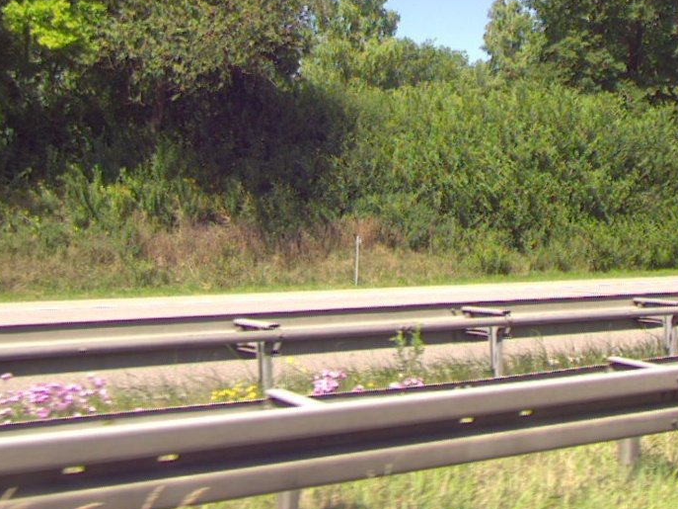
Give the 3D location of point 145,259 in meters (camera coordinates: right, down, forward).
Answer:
(-5.35, 0.13, 26.56)

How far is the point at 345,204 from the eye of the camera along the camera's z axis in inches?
1277

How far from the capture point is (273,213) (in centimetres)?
3043

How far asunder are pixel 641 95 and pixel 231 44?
23.8m

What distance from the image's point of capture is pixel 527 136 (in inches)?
1490

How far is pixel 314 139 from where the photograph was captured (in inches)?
1398

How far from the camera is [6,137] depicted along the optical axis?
93.3ft

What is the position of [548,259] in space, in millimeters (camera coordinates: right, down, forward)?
(7356, 118, 34931)

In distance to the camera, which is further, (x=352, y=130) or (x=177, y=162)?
(x=352, y=130)

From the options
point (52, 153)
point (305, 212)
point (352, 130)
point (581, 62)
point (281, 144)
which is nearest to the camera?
point (52, 153)

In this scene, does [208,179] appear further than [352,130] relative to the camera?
No

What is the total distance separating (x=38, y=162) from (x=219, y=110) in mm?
7012

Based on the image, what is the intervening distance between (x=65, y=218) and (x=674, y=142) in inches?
969

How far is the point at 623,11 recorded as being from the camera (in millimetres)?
43192

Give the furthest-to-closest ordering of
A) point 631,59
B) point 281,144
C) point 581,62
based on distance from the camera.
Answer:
point 631,59 → point 581,62 → point 281,144

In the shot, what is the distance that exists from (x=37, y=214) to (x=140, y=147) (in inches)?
218

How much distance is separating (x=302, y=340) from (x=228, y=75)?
92.1 feet

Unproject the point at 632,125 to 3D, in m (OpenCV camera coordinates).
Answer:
(11.84, -5.07, 39.90)

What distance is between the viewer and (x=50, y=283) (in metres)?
24.9

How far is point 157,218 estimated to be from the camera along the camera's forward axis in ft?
93.9

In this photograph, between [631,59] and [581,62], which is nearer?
[581,62]

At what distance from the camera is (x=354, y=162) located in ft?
111

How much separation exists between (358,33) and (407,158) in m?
26.6
